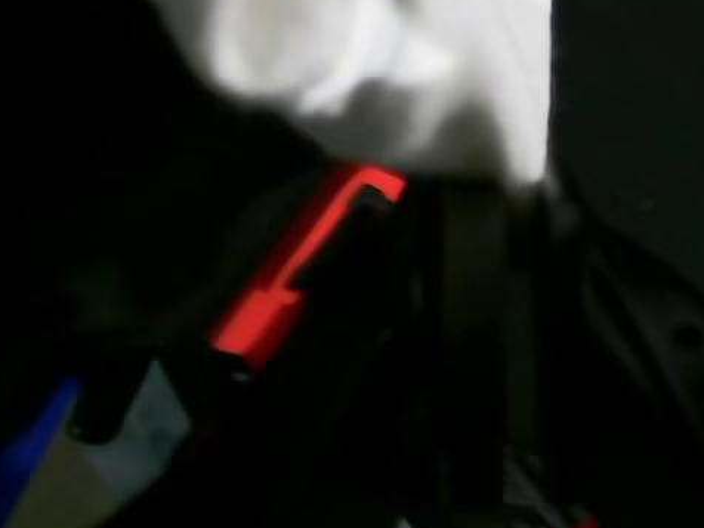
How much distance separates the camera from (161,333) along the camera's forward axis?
7.58 inches

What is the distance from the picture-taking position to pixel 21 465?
242mm

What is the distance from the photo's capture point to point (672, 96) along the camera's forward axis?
22.5cm

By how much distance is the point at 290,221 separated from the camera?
187 mm

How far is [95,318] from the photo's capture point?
0.181 meters

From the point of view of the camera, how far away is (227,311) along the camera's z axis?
19.2cm

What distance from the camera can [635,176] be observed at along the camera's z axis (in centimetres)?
23.7

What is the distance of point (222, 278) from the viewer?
18.9cm

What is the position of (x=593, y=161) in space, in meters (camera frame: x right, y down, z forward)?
(0.070, -0.029, 0.223)

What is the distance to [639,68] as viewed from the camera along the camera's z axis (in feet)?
0.693
